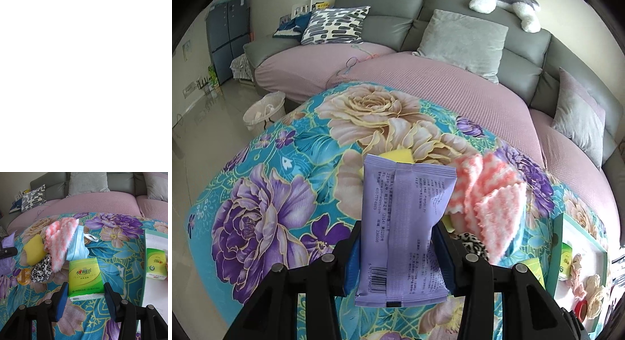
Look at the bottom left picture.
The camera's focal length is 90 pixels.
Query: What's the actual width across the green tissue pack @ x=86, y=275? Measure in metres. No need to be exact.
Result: 0.04 metres
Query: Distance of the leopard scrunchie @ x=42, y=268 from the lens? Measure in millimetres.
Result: 155 millimetres
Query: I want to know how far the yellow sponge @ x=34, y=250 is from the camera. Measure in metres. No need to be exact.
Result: 0.23 metres
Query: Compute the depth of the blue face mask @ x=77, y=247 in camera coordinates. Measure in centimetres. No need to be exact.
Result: 17 centimetres
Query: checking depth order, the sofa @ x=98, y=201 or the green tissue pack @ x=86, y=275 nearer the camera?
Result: the green tissue pack
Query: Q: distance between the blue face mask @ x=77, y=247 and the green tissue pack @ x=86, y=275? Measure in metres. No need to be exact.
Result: 0.07 metres
